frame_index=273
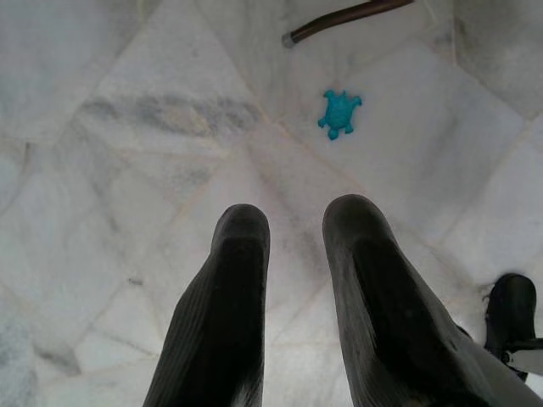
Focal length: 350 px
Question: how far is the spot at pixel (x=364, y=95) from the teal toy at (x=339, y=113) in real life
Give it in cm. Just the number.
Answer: 6.4

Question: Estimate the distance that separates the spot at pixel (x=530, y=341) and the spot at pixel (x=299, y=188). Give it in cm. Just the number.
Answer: 47.0

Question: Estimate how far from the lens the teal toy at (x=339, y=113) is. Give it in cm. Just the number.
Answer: 65.1

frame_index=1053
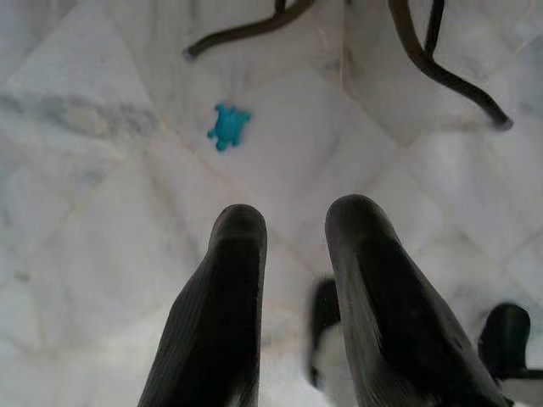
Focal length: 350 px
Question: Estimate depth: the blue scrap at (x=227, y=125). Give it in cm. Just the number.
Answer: 67.7

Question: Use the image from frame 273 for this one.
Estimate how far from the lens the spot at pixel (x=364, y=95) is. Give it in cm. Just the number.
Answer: 66.4

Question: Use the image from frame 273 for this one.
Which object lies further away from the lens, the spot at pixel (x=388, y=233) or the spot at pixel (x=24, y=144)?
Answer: spot at pixel (x=24, y=144)

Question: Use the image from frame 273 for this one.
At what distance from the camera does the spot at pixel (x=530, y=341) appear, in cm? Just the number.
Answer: 57.1

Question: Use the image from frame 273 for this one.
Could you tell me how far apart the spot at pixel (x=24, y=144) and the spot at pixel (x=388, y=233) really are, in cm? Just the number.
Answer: 91.9

